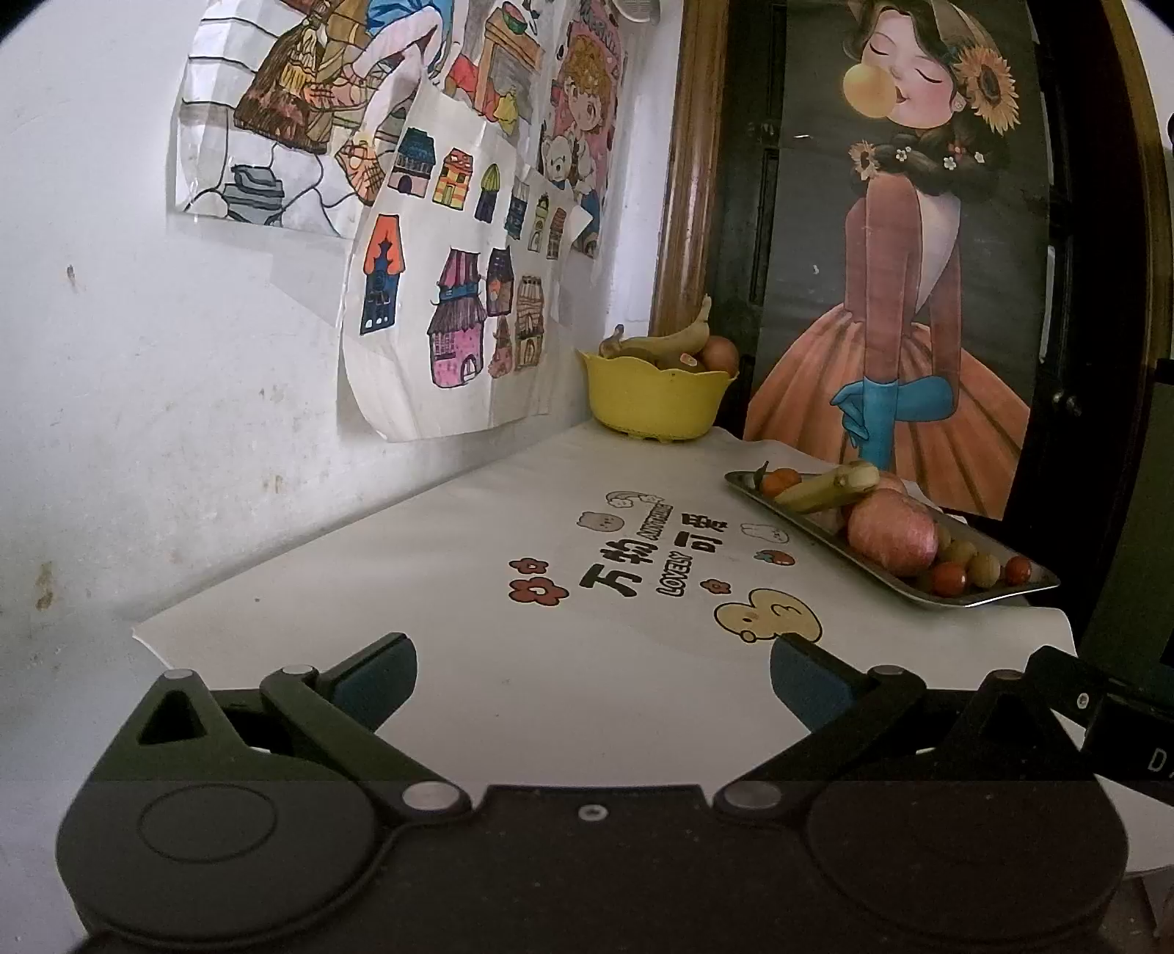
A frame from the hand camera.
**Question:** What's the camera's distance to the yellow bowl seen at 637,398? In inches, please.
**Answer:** 25.6

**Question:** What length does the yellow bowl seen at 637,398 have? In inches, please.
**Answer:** 6.5

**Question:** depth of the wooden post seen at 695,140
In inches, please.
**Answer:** 27.4

